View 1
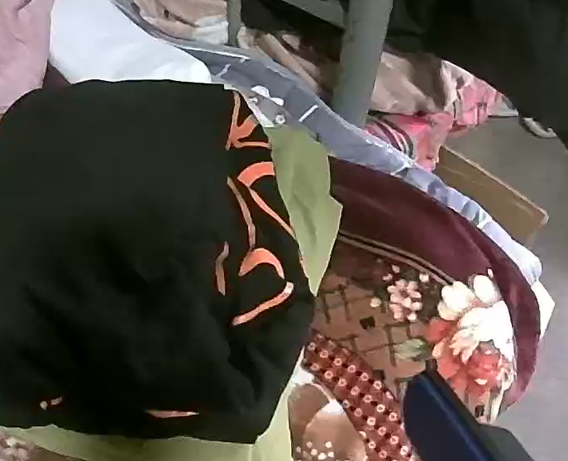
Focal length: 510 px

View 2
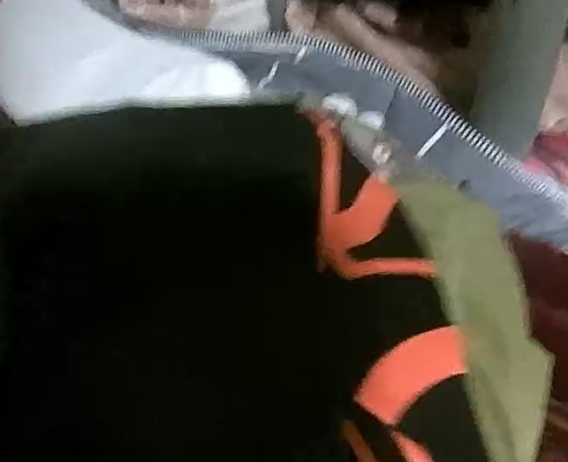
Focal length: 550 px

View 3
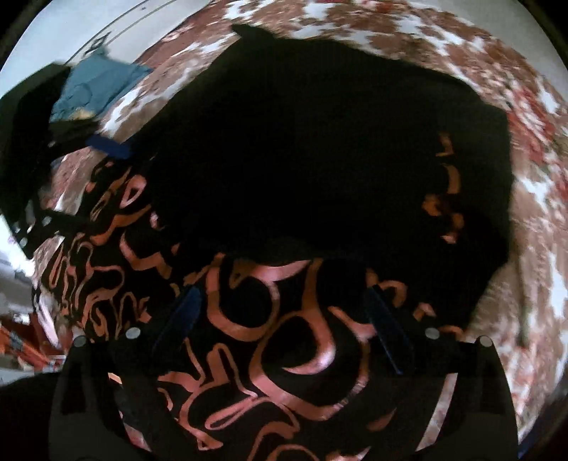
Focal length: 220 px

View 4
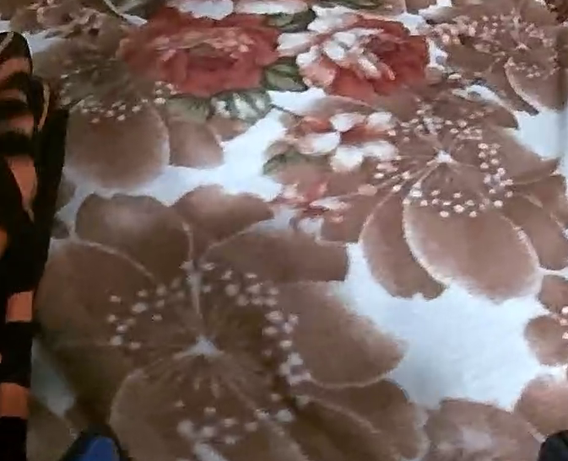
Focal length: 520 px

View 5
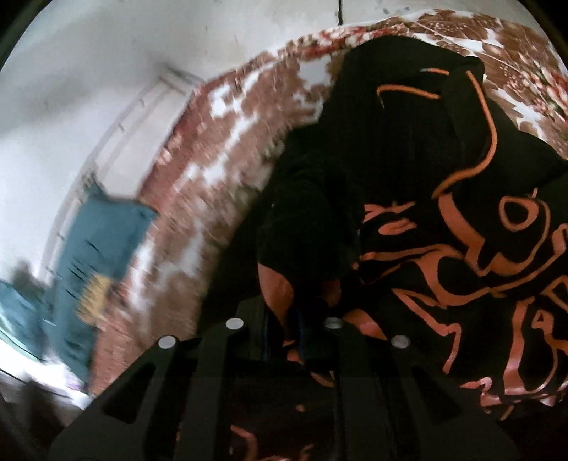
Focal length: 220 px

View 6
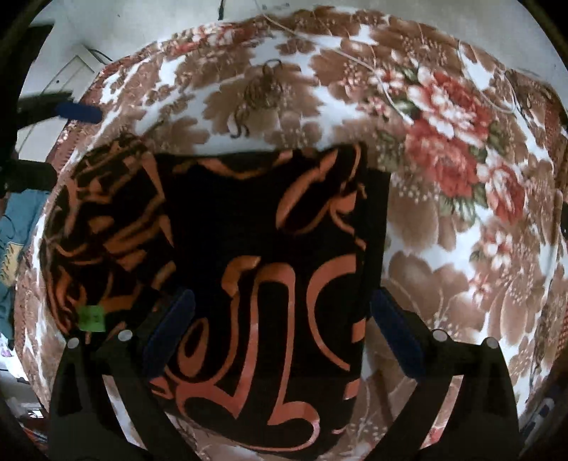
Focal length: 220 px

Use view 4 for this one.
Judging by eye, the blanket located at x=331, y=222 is 31.1 cm from the camera.
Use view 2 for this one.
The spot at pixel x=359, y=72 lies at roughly 40.3 cm from the camera.
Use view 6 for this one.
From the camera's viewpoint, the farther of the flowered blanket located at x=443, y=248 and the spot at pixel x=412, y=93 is the spot at pixel x=412, y=93.
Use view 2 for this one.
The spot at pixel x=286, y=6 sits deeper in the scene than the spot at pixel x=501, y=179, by 7.7 cm.
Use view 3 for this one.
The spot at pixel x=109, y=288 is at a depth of 19.2 cm.
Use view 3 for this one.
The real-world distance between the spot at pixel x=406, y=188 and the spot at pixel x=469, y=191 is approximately 8.0 cm.
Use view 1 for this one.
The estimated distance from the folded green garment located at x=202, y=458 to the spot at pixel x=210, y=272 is 14.5 cm.
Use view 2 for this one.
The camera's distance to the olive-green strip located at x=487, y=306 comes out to 22.9 cm.
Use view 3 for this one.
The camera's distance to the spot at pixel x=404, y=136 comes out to 19.5 cm.
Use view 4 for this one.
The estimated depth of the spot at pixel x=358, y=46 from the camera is 43.0 cm.
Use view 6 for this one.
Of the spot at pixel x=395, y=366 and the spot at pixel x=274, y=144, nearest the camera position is the spot at pixel x=395, y=366.
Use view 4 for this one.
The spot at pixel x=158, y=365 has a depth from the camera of 24.4 cm.
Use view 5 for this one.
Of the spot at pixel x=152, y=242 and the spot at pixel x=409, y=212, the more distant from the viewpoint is the spot at pixel x=152, y=242.
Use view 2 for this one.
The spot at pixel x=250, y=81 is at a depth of 42.8 cm.
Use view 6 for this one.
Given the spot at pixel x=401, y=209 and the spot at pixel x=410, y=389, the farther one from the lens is the spot at pixel x=401, y=209.
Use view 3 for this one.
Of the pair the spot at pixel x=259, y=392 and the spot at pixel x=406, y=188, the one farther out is the spot at pixel x=406, y=188.
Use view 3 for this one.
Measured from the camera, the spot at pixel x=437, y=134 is 19.0 cm away.
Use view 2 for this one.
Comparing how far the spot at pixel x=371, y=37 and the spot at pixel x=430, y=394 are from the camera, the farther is the spot at pixel x=371, y=37.
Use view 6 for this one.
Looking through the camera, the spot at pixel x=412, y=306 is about 19.5 cm away.
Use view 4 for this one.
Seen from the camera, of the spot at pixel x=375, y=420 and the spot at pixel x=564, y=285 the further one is the spot at pixel x=564, y=285.
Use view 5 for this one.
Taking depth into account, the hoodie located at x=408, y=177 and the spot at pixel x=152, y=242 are 51.9 cm apart.
